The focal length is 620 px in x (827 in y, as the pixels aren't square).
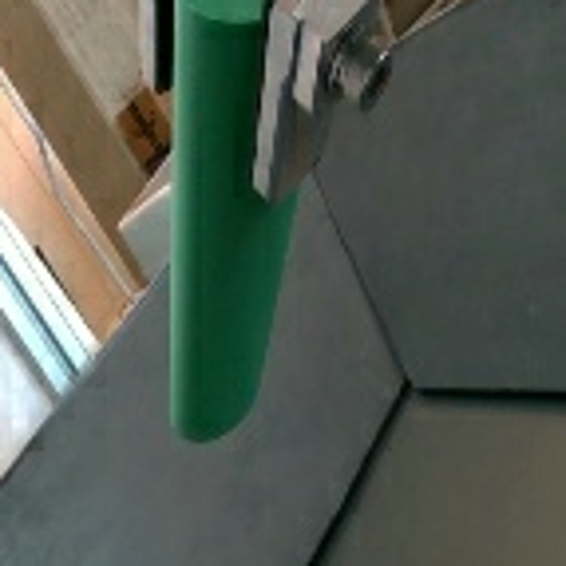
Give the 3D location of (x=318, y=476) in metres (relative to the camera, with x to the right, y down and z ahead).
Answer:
(0.023, 0.101, 0.448)

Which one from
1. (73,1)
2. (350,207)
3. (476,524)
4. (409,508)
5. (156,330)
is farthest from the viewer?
(73,1)

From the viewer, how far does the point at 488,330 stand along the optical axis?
1.389ft

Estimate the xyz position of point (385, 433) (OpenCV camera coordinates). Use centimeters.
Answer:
(7.3, 8.1, 47.2)

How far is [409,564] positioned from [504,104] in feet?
0.733

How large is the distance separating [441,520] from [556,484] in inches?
2.56

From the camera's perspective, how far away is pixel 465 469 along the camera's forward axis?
0.402 metres

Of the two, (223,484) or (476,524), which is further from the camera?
(223,484)

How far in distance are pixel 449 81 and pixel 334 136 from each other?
0.127 metres

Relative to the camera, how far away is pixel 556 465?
0.364 m

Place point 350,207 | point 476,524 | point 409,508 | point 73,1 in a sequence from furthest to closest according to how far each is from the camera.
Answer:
1. point 73,1
2. point 350,207
3. point 409,508
4. point 476,524

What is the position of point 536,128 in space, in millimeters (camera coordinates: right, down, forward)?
(153, -72, 401)

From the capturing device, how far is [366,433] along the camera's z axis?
46.5 cm

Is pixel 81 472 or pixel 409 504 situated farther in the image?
pixel 81 472

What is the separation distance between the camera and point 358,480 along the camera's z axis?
0.458 meters

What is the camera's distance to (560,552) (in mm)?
330

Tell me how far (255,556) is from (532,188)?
0.248 metres

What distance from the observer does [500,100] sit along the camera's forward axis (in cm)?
42.1

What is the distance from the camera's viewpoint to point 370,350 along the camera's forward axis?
499 millimetres

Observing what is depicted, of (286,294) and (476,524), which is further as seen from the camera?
(286,294)

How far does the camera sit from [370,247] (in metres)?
0.520

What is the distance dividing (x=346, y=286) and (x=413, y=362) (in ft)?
0.255

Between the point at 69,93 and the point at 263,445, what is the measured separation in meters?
2.727
